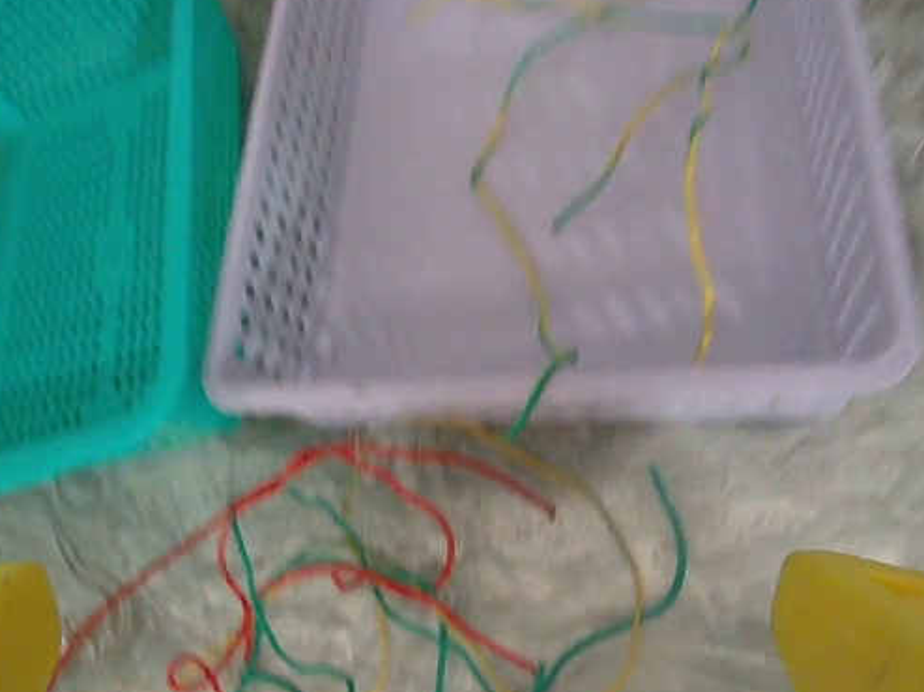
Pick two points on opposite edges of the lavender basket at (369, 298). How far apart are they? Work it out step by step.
Actual span ≈ 25.7 cm
Opposite edges: (247, 144), (883, 144)
Apparent span = 883 − 247 = 636 px
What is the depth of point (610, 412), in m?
0.314
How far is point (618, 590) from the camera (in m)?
0.291
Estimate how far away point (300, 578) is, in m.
0.341
